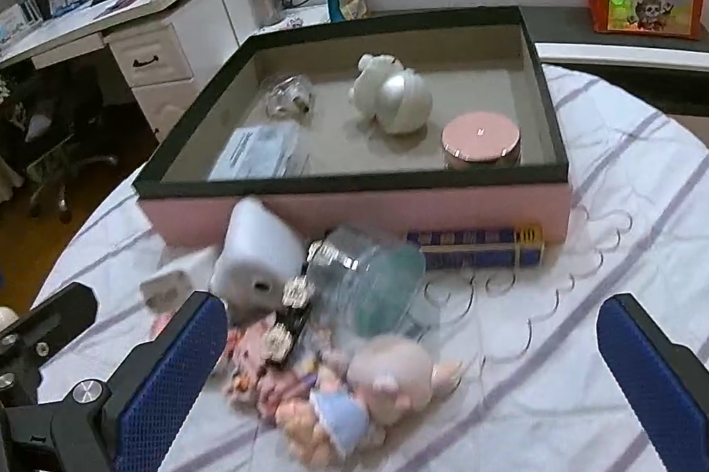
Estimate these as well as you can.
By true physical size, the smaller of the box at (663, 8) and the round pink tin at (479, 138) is the round pink tin.
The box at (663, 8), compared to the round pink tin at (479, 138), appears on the right side in the image.
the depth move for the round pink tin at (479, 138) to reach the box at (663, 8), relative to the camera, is farther
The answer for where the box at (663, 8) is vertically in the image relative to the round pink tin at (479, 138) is up.
